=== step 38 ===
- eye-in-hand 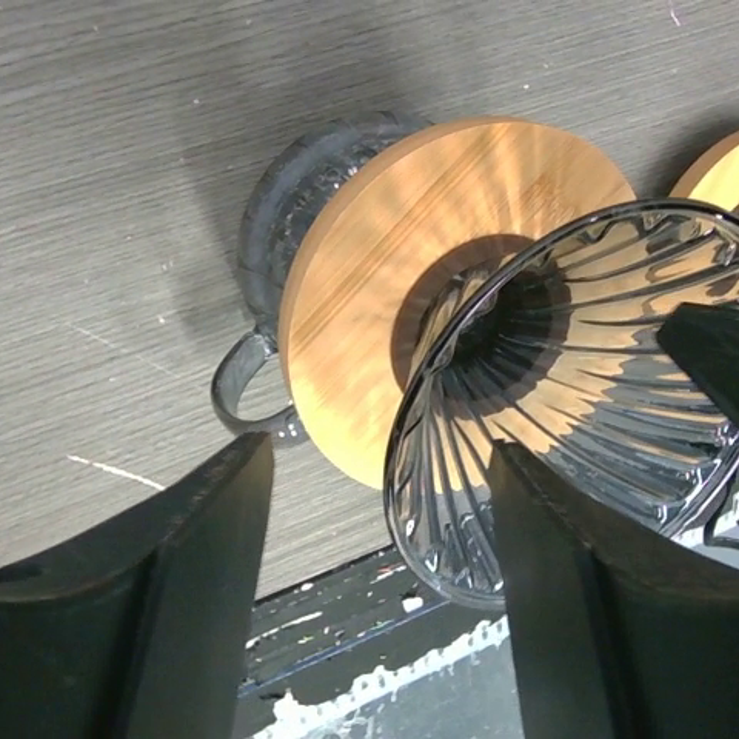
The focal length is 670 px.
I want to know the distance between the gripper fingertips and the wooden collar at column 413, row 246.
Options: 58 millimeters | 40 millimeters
58 millimeters
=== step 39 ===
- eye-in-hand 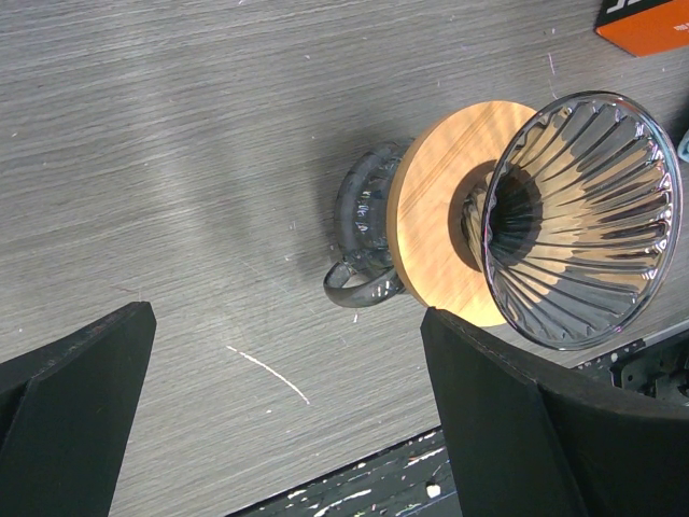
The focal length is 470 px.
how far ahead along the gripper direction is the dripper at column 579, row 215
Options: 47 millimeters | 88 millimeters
88 millimeters
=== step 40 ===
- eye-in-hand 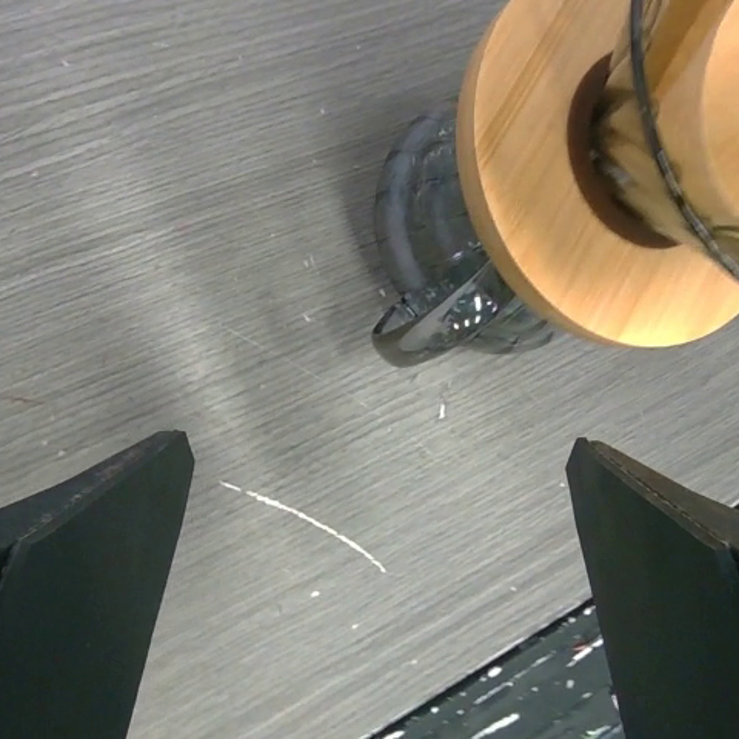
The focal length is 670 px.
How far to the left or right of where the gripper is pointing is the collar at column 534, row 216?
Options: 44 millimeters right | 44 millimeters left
44 millimeters right
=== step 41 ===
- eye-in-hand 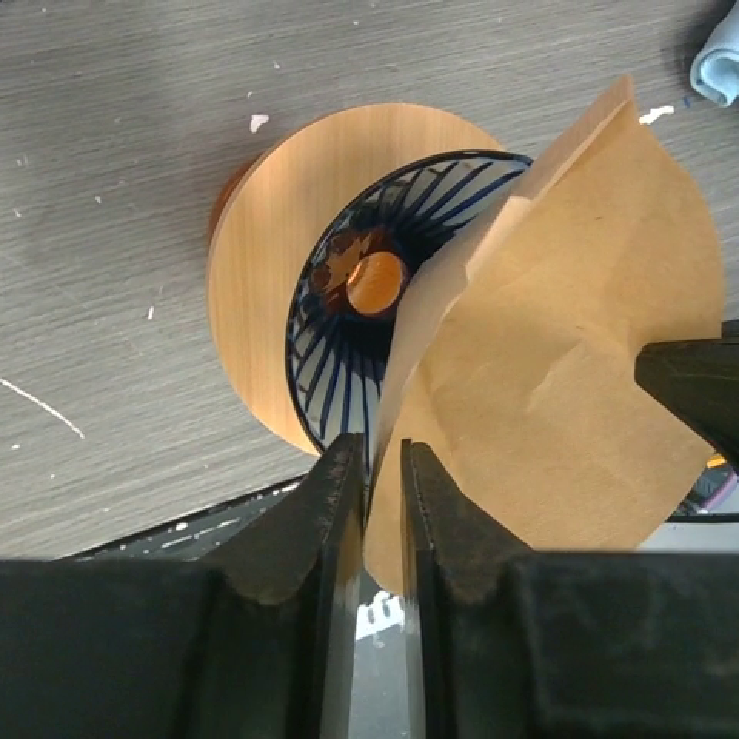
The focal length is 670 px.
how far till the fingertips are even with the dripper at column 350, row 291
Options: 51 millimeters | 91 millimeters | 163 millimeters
91 millimeters
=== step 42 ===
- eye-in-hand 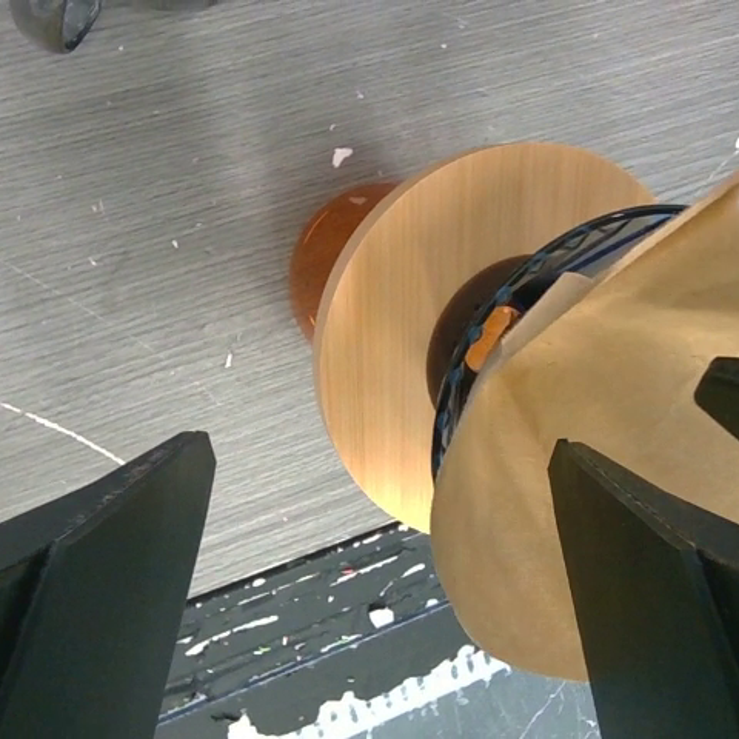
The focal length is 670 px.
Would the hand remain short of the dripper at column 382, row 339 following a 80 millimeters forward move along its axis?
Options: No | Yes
No
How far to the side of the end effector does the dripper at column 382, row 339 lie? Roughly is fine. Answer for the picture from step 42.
1 millimeter right
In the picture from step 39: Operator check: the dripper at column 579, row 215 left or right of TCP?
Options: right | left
right
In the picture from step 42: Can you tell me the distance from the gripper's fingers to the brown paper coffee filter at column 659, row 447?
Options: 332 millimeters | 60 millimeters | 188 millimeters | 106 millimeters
60 millimeters
